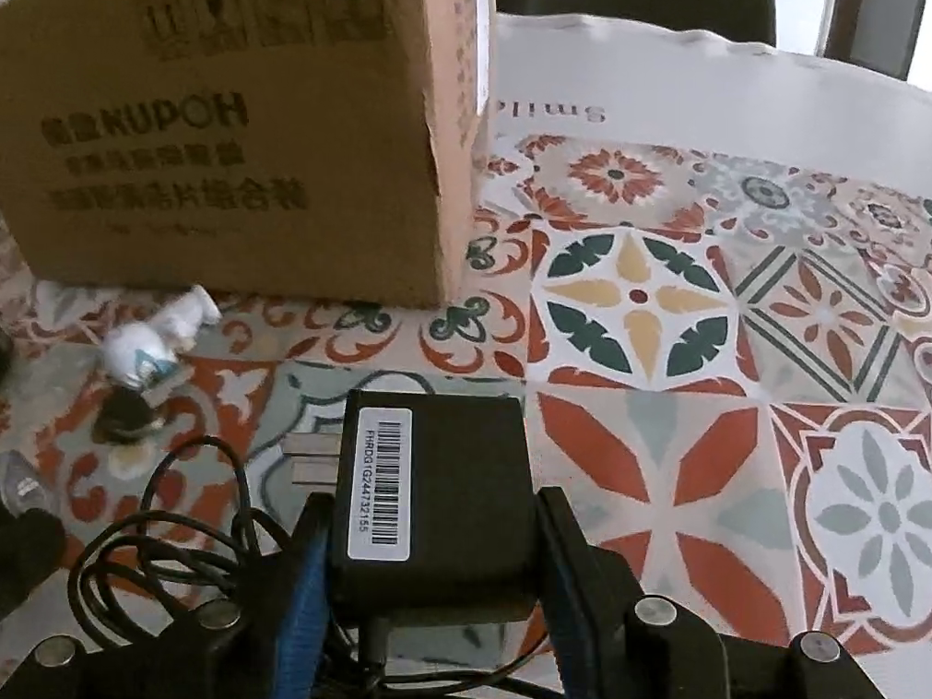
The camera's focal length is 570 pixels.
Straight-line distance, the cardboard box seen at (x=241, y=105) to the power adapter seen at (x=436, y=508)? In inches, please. The distance of the cardboard box seen at (x=241, y=105) from the power adapter seen at (x=436, y=508) is about 5.4 in.
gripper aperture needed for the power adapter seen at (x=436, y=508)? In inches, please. The width of the power adapter seen at (x=436, y=508) is 1.6 in.
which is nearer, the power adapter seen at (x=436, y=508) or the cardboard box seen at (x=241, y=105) Comparing the power adapter seen at (x=436, y=508) and the cardboard box seen at (x=241, y=105), the smaller distance from the camera belongs to the power adapter.
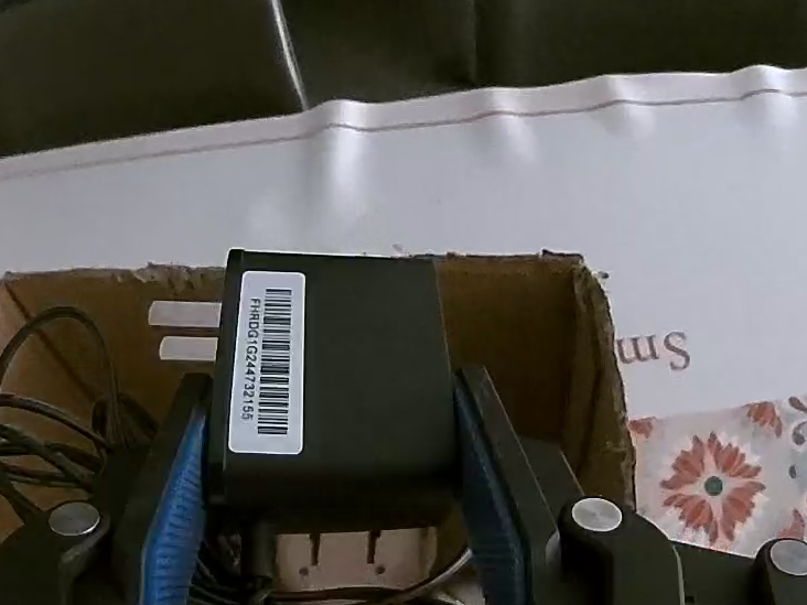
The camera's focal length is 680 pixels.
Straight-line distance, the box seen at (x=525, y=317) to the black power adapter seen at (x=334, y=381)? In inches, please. The distance of the box seen at (x=525, y=317) from the black power adapter seen at (x=334, y=381) is about 5.0 in.
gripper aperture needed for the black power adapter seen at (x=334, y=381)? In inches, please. The width of the black power adapter seen at (x=334, y=381) is 1.5 in.
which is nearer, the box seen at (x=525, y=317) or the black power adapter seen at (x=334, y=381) Comparing the box seen at (x=525, y=317) and the black power adapter seen at (x=334, y=381), the smaller distance from the camera belongs to the black power adapter.
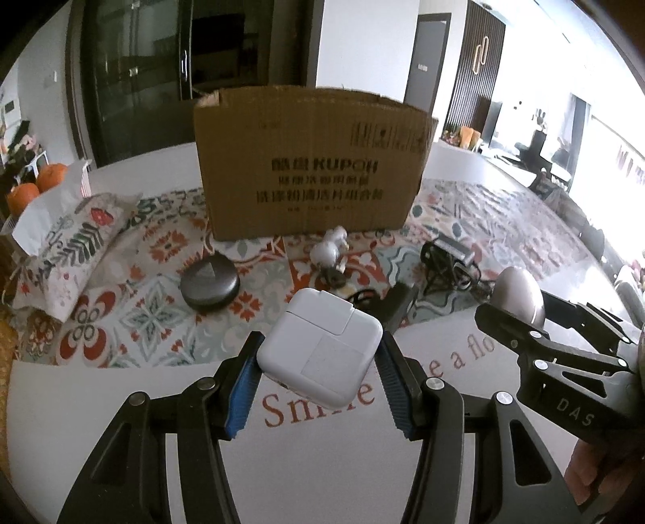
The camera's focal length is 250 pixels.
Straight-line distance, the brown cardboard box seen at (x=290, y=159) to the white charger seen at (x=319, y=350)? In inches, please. The distance of the brown cardboard box seen at (x=290, y=159) from the white charger seen at (x=319, y=350) is about 6.9 in.
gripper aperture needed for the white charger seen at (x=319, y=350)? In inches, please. The width of the white charger seen at (x=319, y=350) is 1.7 in.
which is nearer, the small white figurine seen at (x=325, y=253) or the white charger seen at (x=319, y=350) Comparing the small white figurine seen at (x=325, y=253) and the white charger seen at (x=319, y=350), the smaller distance from the camera belongs to the white charger.
